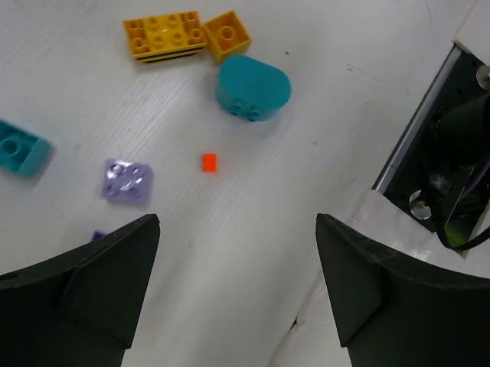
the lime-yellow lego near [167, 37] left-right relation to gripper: left
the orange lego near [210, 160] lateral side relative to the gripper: left
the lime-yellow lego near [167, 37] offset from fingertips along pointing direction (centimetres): 17.1
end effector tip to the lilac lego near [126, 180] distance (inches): 4.7
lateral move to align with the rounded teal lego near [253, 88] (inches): 0.4 right
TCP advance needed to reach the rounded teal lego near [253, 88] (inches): 5.4
